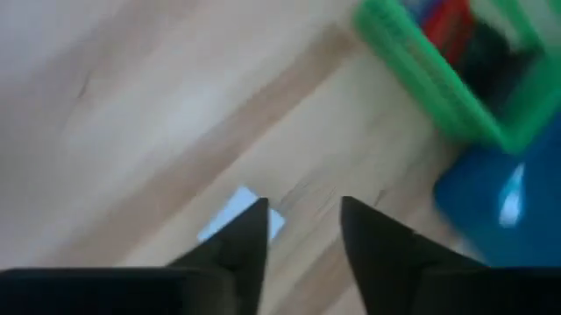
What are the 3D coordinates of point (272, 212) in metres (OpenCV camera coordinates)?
(-0.008, 0.039, 0.210)

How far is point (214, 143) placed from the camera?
0.203 m

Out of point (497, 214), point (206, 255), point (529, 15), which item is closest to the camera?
point (206, 255)

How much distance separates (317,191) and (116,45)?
175 millimetres

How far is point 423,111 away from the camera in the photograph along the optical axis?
23.5 centimetres

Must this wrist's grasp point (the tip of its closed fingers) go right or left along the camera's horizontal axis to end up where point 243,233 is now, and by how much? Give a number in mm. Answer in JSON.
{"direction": "left", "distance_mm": 20}

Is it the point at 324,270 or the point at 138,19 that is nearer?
the point at 138,19

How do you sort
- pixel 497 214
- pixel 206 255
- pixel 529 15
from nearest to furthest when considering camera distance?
pixel 206 255 → pixel 497 214 → pixel 529 15

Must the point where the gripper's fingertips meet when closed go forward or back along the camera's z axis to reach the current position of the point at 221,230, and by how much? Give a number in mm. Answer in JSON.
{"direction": "back", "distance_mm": 34}

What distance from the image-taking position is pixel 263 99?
8.29 inches

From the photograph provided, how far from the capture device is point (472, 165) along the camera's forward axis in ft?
0.703

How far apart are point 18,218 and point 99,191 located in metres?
0.049

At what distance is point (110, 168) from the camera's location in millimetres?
190

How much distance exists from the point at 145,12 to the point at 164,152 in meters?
0.098

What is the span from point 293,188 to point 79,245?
0.491ft

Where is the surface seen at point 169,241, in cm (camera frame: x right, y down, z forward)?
(-7.9, 5.7, 19.7)

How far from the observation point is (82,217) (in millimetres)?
186

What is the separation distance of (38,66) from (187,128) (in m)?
0.100

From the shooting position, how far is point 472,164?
0.218 m

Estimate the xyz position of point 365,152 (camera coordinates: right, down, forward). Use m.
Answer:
(0.066, -0.006, 0.226)

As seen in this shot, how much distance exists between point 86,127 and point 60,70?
40mm

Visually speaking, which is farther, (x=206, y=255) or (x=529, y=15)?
(x=529, y=15)

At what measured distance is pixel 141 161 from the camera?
19.4 cm

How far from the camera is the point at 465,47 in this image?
22.5 centimetres

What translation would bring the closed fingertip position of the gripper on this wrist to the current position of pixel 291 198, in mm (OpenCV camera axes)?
(-3, 10, 105)

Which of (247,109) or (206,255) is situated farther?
(247,109)

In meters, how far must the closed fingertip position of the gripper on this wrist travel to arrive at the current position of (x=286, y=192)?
0.105
